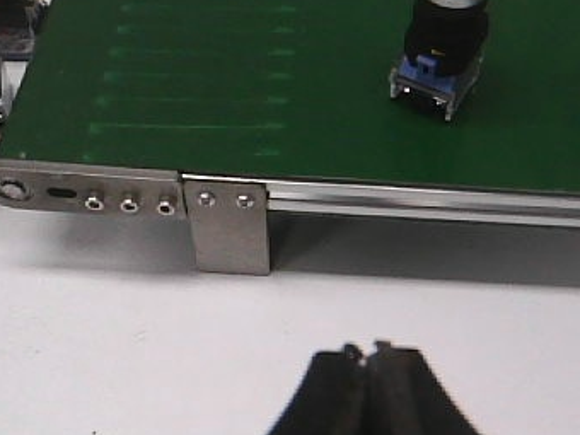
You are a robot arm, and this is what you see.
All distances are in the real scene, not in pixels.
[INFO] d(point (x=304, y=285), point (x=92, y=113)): 4.8 inches
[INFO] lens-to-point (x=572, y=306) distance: 15.0 inches
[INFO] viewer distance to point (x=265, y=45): 15.1 inches
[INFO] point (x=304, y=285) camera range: 15.4 inches
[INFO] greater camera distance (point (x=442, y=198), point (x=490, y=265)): point (x=490, y=265)
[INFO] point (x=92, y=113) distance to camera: 14.2 inches
